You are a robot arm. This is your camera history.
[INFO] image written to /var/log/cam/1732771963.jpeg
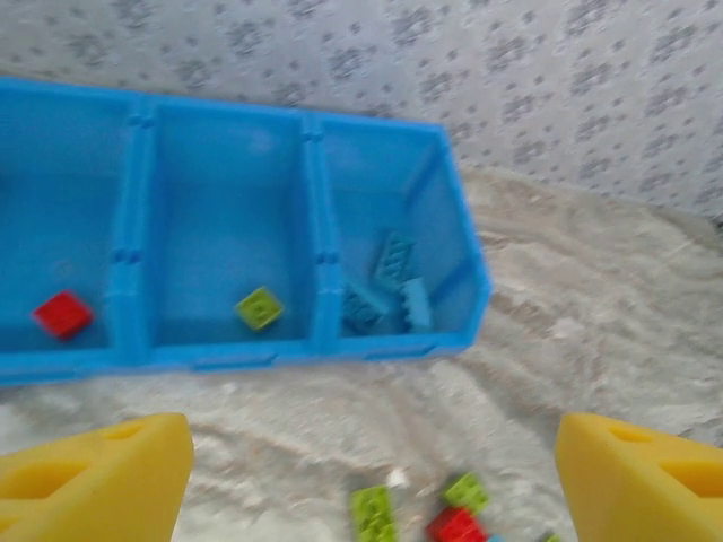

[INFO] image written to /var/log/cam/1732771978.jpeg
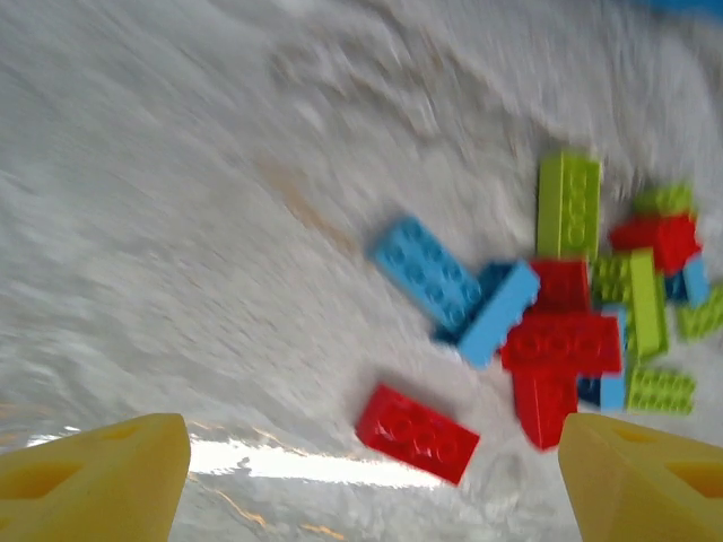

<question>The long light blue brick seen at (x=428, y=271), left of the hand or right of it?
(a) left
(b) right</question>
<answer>b</answer>
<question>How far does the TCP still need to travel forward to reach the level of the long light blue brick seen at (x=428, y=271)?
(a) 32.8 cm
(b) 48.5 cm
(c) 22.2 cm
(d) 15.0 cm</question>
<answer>d</answer>
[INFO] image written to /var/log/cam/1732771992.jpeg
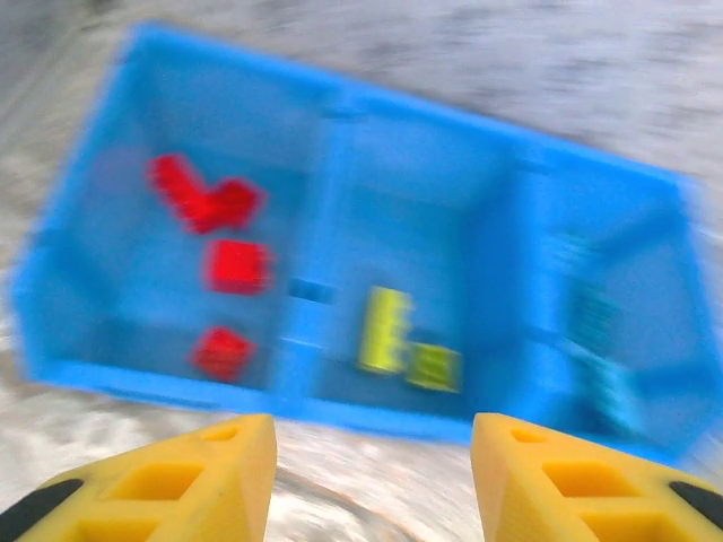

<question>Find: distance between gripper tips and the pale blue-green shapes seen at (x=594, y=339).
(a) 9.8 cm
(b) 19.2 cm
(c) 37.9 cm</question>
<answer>c</answer>
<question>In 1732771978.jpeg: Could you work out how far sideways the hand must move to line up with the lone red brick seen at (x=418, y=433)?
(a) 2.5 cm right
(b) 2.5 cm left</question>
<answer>a</answer>
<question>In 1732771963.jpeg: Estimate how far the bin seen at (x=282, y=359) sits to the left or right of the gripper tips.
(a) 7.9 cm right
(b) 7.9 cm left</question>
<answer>b</answer>
